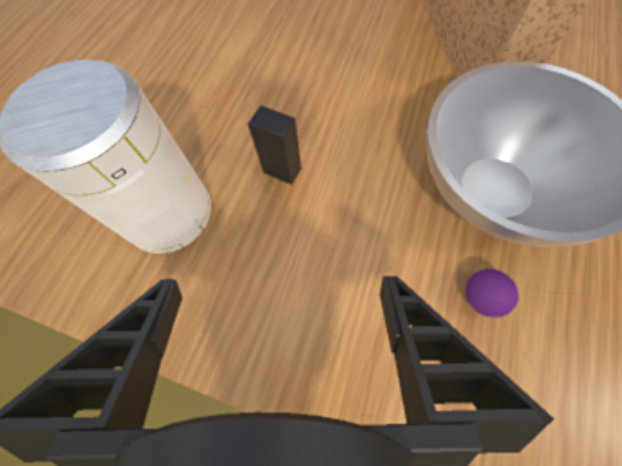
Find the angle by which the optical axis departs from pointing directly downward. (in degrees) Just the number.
22
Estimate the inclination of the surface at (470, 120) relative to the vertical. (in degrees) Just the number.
35
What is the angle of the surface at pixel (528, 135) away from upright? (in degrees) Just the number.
41
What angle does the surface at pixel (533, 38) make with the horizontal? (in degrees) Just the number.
90
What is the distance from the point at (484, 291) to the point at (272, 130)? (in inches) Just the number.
6.4
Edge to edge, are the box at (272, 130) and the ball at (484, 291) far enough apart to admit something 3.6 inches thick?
Yes.
